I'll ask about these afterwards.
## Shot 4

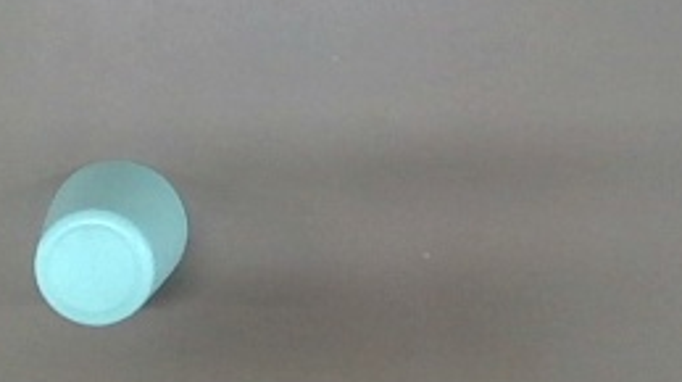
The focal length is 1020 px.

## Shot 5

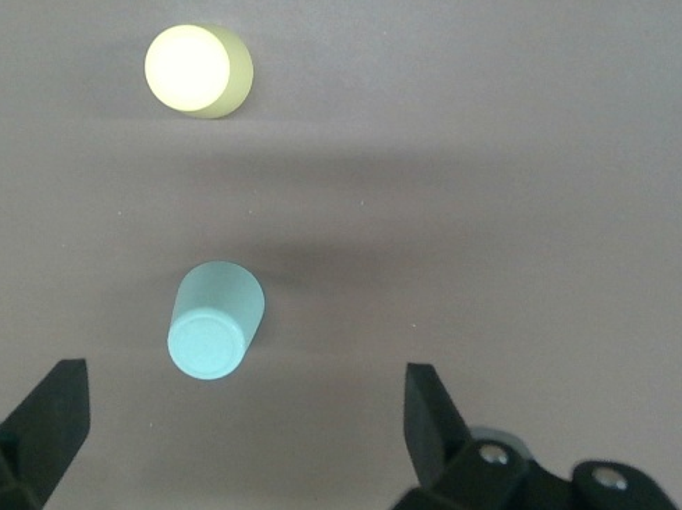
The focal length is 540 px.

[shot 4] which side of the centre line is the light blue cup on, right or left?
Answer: left
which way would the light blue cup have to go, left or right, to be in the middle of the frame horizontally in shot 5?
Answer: right
